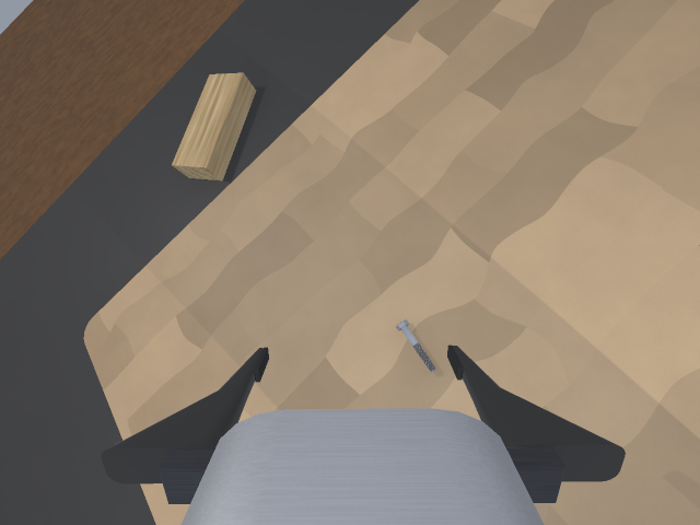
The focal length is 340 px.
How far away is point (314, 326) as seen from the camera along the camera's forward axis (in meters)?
0.25

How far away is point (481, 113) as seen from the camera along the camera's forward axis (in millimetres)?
264

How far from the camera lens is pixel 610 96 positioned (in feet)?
0.78

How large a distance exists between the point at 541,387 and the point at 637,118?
19.2 cm

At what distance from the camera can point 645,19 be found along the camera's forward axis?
248 mm

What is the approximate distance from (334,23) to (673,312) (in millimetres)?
373

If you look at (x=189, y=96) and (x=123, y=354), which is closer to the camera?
(x=123, y=354)

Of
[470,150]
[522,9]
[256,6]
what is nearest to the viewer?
[470,150]

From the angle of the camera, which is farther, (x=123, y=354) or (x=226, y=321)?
(x=123, y=354)

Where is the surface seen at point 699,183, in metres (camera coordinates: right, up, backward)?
(0.214, 0.049, -0.206)

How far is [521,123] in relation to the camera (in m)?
0.25

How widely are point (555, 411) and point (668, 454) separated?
0.172ft

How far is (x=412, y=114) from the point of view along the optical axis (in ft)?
0.93

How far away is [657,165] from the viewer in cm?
21.6

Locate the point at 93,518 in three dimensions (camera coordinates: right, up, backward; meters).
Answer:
(-0.198, -0.198, -0.260)

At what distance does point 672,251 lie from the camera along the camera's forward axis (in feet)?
0.66

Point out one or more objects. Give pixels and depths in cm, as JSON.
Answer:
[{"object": "bolt", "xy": [416, 345], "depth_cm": 22.2}, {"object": "block", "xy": [214, 127], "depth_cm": 31.8}]

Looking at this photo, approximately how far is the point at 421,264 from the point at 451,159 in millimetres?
87
